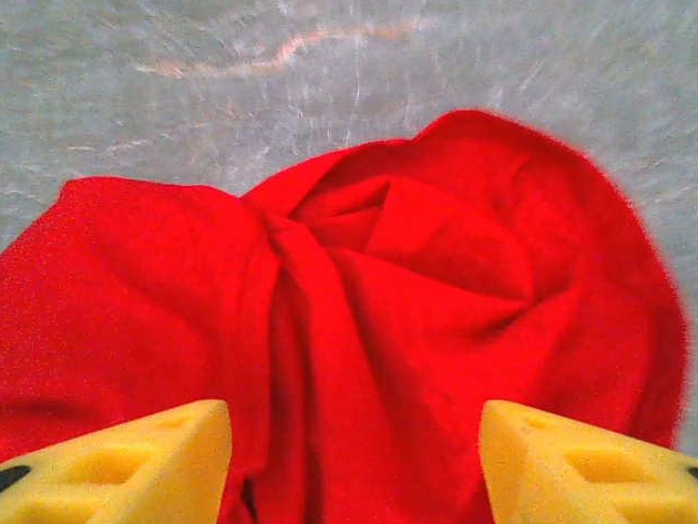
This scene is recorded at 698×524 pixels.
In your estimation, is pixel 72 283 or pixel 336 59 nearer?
pixel 72 283

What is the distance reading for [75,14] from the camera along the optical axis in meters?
0.285

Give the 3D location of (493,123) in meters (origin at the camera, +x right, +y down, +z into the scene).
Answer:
(0.073, -0.070, 0.217)

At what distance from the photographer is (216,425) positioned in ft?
0.282

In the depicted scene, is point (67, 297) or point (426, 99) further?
point (426, 99)

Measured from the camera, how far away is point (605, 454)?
0.070 metres

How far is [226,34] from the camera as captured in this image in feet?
0.875

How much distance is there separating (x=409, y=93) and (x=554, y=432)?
0.212m

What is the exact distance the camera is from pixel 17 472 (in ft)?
0.211

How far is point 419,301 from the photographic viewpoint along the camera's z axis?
0.634 feet

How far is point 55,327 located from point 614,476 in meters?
0.179

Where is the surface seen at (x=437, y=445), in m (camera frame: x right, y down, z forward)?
(0.037, 0.077, 0.182)

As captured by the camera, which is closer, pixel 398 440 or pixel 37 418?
pixel 37 418

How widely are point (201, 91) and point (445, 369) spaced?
0.709 ft

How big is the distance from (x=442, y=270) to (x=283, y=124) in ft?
0.422

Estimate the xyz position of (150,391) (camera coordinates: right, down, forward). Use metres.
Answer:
(-0.070, 0.045, 0.152)

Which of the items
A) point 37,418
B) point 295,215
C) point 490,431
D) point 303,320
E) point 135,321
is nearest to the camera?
point 490,431

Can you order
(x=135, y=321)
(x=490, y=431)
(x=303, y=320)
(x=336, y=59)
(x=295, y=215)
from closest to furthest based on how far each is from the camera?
(x=490, y=431) → (x=135, y=321) → (x=303, y=320) → (x=295, y=215) → (x=336, y=59)

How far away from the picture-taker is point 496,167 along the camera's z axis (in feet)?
0.727

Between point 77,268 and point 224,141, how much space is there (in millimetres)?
117

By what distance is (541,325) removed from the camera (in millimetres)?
186

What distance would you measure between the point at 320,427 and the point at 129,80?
0.242 metres

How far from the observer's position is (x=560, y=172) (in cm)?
21.3
